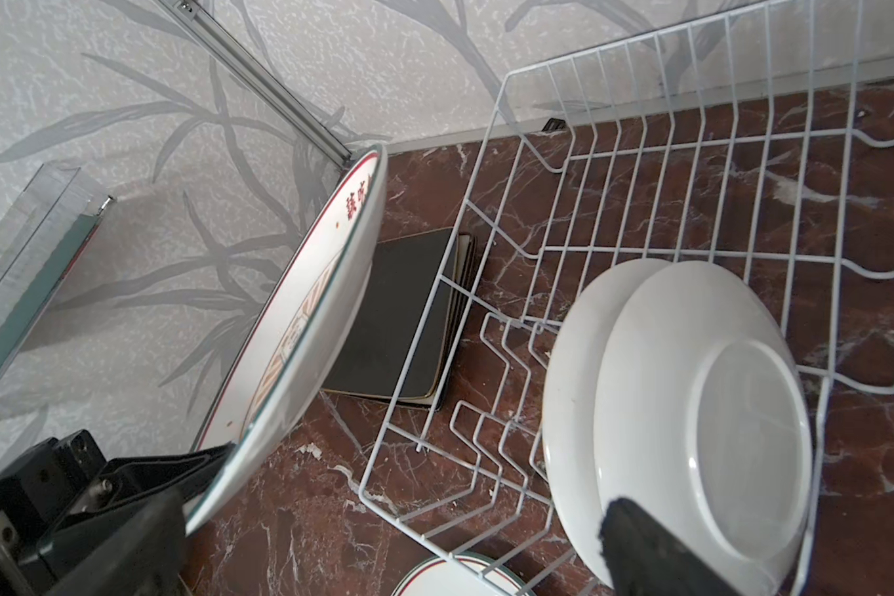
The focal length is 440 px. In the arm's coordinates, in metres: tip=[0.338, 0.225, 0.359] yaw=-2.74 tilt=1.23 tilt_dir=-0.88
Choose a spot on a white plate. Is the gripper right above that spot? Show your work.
White plate: pixel (575, 360)
Where the gripper would land: (691, 591)
Gap right in the picture ≈ 0.008 m, ignoring height (the point only appears left of the landing spot because of the viewpoint)
Gap up in the picture ≈ 0.095 m
Picture right, in the arm's axes = (cos(yaw), sin(yaw)) = (cos(-2.74), sin(-2.74)) = (-0.920, -0.391)
Picture up, in the arm's axes = (-sin(yaw), cos(yaw)) = (0.391, -0.920)
Move = gap right × picture right + gap up × picture up = 0.008 × (-0.920, -0.391) + 0.095 × (0.391, -0.920) = (0.030, -0.091) m
Target = tip + move = (0.338, 0.225) + (0.030, -0.091) = (0.368, 0.134) m
Distance to move = √(0.030² + (-0.091)²) = 0.096 m
Lined up (within 0.02 m)? 0.096 ≥ 0.02, so no
